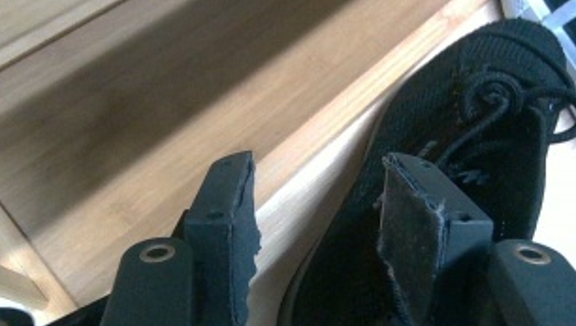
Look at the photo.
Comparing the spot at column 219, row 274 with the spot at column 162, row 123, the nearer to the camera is the spot at column 219, row 274.
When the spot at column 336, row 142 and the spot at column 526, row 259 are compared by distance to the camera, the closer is the spot at column 526, row 259.
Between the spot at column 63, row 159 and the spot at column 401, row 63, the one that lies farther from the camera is the spot at column 401, row 63.
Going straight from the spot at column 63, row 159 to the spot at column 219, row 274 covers 0.226 m.
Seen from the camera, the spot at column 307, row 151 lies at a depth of 0.274 m.
